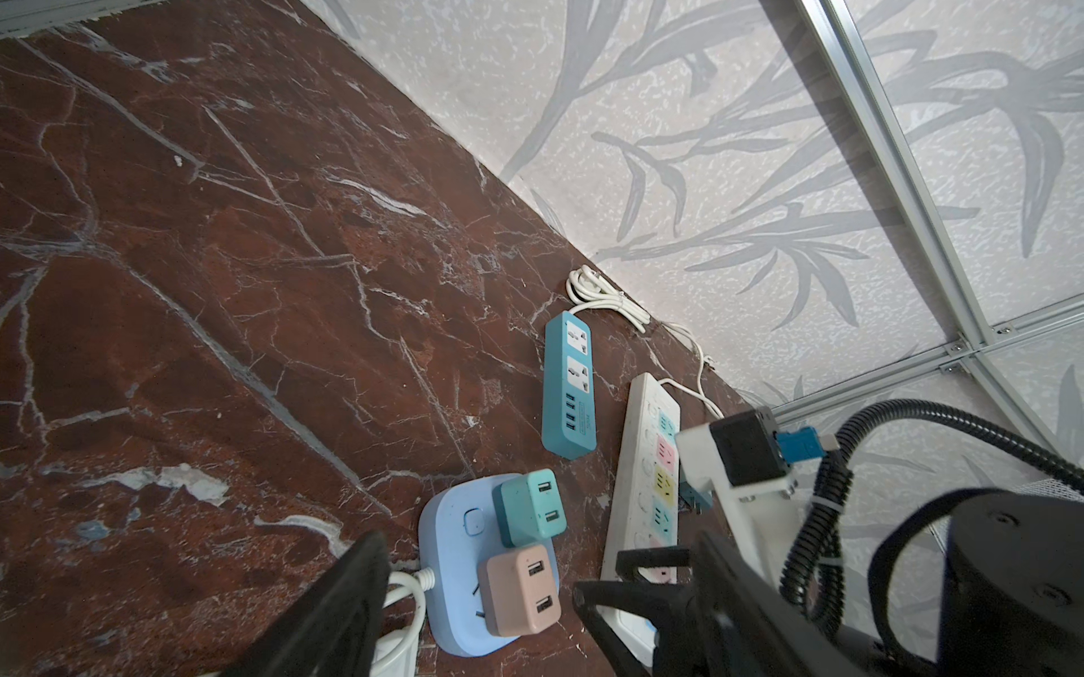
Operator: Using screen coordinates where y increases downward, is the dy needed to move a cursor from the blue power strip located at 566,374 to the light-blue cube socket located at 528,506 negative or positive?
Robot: Positive.
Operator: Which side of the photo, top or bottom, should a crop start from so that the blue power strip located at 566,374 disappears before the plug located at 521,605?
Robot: Top.
